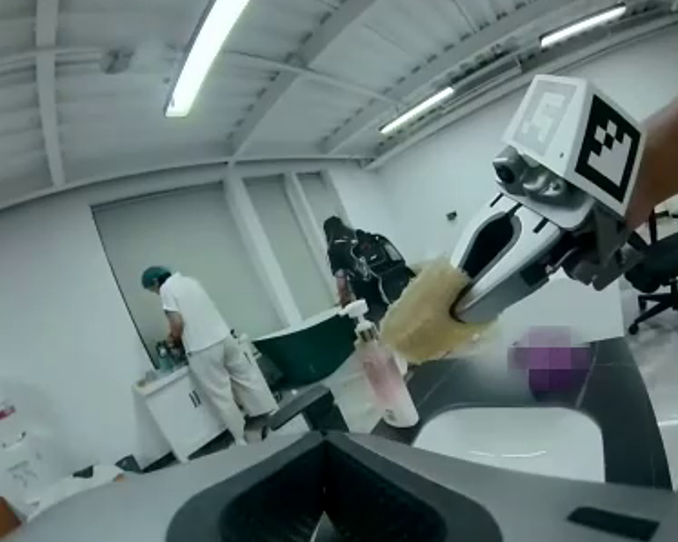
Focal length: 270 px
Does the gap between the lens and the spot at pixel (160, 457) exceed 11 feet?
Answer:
Nope
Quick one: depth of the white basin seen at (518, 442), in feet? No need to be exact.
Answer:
1 foot
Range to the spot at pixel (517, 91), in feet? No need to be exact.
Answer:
12 feet
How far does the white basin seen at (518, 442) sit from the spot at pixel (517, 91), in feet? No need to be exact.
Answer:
18 feet
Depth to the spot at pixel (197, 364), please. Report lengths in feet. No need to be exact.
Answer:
6 feet
